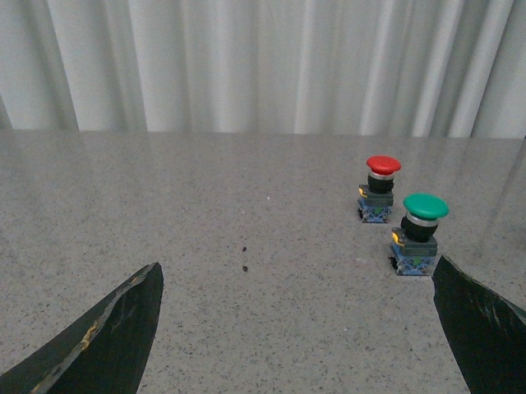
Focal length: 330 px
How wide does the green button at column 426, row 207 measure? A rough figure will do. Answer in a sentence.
The estimated width of the green button at column 426, row 207 is 0.04 meters.
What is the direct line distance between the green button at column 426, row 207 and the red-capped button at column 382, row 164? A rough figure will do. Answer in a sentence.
The estimated distance from the red-capped button at column 382, row 164 to the green button at column 426, row 207 is 0.09 meters.
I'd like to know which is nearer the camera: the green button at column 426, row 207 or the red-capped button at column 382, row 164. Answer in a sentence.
Of the green button at column 426, row 207 and the red-capped button at column 382, row 164, the one in front from the camera's view is the green button.
